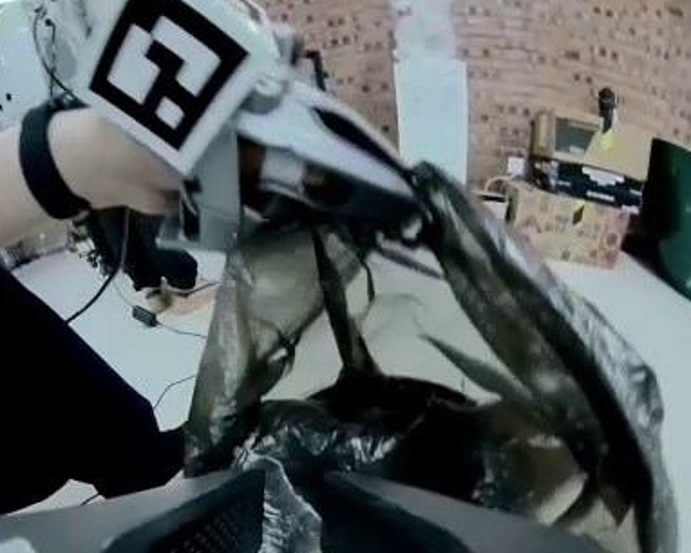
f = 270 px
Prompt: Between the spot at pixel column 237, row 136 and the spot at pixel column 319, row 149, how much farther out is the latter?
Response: about 2.4cm

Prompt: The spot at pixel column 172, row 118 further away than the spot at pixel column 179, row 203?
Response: nope

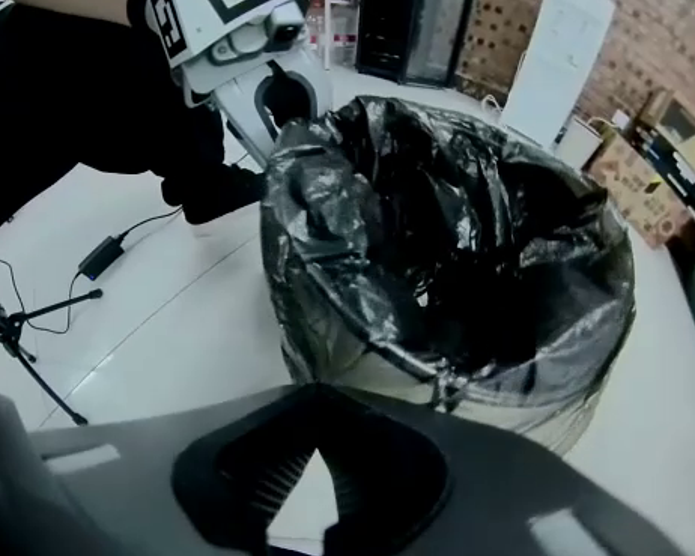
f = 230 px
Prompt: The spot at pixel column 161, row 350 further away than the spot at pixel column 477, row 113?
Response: nope

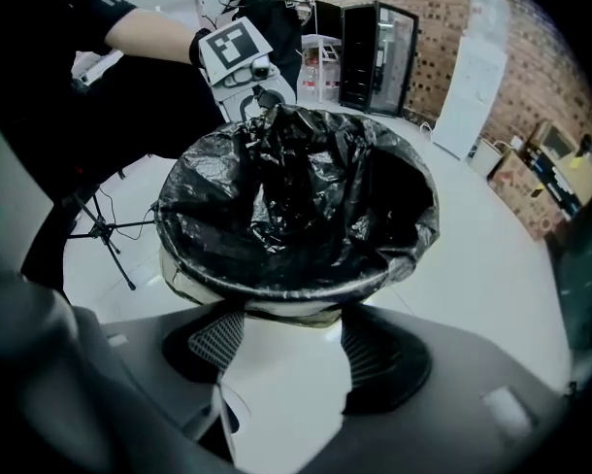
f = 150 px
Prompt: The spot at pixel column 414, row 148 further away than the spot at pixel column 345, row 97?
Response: nope

